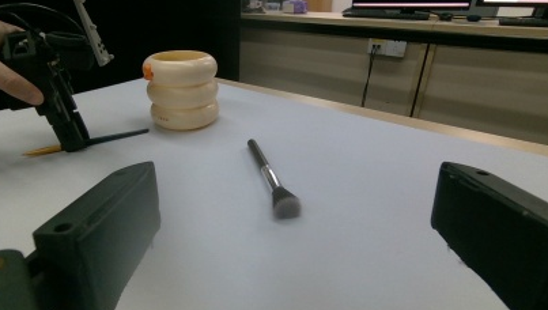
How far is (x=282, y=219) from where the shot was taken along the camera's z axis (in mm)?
265

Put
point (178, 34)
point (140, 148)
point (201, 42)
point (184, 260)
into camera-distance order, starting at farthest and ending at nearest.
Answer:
point (201, 42), point (178, 34), point (140, 148), point (184, 260)

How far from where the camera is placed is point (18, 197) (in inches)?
11.16

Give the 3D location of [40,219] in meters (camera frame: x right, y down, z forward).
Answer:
(-0.207, 0.057, 0.256)

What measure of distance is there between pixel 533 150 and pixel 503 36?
0.959m

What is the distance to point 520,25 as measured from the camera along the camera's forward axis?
1.189m

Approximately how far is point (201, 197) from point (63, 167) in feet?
0.586

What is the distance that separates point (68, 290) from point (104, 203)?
1.8 centimetres

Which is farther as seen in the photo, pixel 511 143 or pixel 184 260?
pixel 511 143

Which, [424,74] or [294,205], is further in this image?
[424,74]

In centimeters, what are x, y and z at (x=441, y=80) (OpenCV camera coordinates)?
(76.6, -34.0, 135.8)

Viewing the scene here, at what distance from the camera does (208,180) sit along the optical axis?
318mm

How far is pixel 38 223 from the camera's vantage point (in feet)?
0.822

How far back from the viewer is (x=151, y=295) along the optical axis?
7.71 inches

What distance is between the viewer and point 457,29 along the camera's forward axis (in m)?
1.210

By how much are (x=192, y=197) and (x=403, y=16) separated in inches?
62.42

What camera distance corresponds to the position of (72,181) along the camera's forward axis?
0.310 metres

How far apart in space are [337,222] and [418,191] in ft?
0.338

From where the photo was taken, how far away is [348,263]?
0.223 meters

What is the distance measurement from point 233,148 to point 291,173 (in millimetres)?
92

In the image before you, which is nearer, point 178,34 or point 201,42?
point 178,34

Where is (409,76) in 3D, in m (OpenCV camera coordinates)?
(0.647, -0.373, 1.410)

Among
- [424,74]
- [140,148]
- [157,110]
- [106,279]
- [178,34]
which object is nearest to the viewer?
[106,279]
